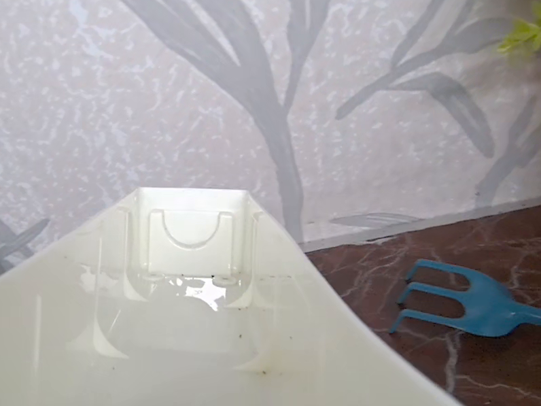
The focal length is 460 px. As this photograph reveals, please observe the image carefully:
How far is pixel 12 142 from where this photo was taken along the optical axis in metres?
0.46

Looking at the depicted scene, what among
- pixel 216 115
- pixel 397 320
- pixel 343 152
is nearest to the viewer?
pixel 397 320

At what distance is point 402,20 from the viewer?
482 millimetres

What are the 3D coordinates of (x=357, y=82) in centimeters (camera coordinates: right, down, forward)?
(7.9, -11.1, 50.3)

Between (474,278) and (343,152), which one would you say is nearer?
(474,278)

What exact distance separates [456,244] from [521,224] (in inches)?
2.57

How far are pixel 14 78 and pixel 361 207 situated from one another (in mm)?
407

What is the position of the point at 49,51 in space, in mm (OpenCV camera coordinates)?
(-217, -142, 421)

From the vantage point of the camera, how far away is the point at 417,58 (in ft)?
1.65

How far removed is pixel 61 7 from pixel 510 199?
1.697 ft

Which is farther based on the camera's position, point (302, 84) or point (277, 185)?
point (277, 185)

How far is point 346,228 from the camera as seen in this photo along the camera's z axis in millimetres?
585

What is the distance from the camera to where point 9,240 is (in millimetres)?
513

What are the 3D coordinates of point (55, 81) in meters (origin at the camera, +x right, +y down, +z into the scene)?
(-0.219, -0.118, 0.435)

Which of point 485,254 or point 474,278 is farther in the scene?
point 485,254

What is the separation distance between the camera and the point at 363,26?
0.48 m

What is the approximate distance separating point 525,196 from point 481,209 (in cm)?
4.8

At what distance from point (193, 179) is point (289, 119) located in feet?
0.39

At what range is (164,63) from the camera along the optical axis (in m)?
0.45

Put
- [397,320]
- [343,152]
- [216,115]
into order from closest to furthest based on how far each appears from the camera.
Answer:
[397,320] < [216,115] < [343,152]

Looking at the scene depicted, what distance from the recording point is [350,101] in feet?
1.68

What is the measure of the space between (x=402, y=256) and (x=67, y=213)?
0.37 meters

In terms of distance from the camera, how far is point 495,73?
52.4cm
